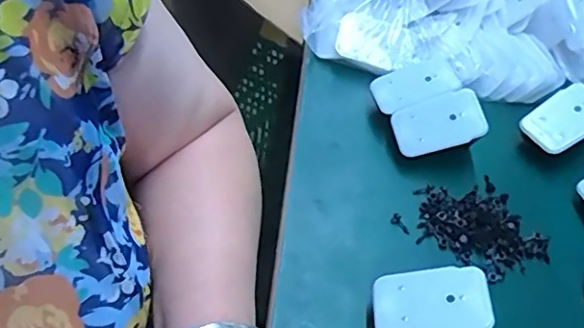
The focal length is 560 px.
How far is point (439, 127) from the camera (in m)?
0.449
